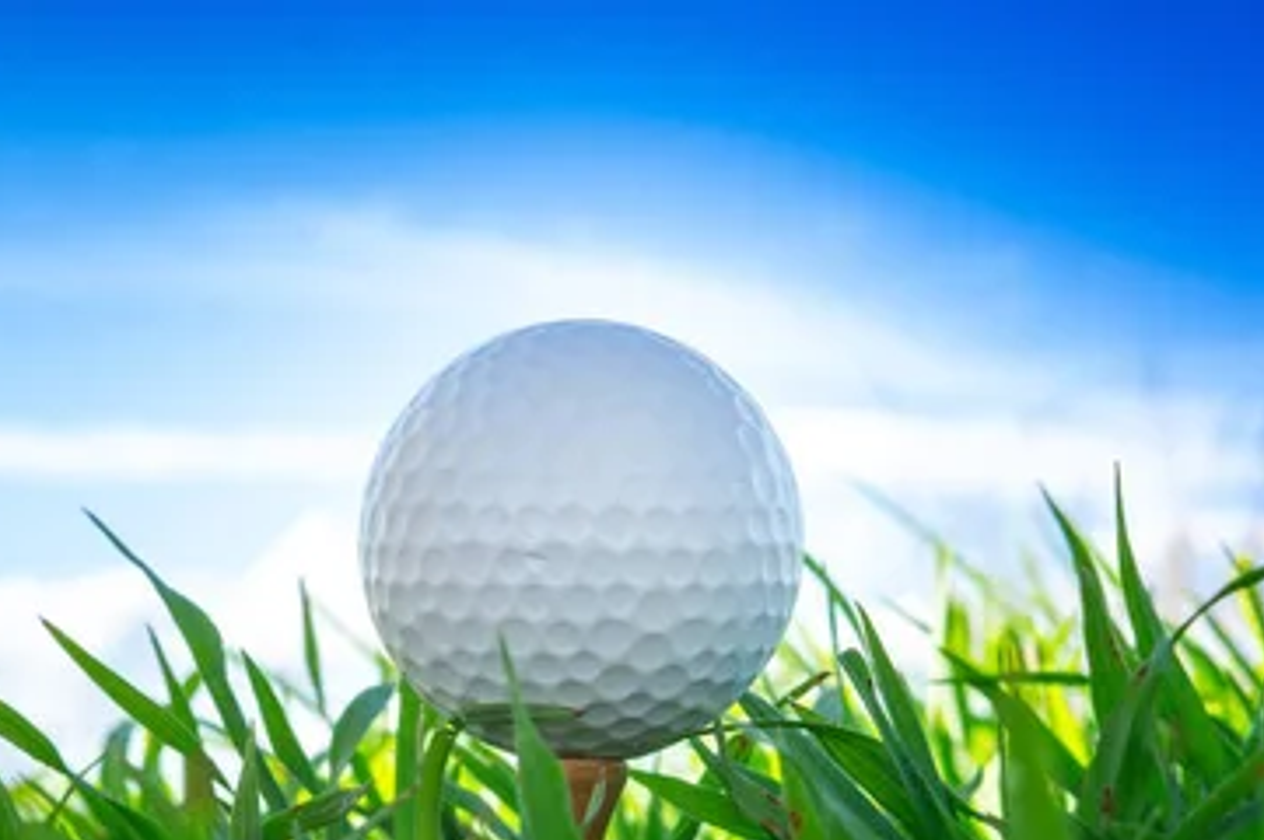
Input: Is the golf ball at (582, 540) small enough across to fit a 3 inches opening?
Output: yes
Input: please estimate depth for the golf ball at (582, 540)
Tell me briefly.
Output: Along the camera's viewing axis, the golf ball at (582, 540) is 12.9 inches out.
